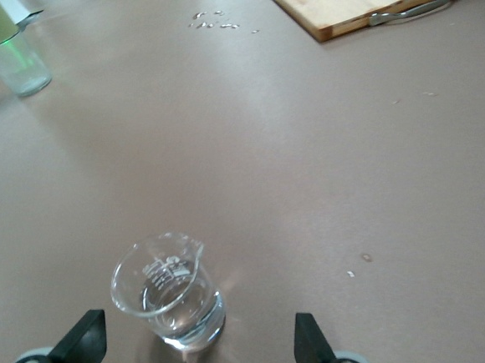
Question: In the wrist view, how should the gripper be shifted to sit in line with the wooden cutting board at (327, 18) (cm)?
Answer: Right: 14.2 cm, up: 25.9 cm.

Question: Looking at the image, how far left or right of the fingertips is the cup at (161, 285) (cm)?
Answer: Left: 2.7 cm.

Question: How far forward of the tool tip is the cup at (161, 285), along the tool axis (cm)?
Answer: 3.6 cm.

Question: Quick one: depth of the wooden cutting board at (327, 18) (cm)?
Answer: 39.9 cm.

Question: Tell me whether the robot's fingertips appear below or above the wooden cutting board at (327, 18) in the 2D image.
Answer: Below.

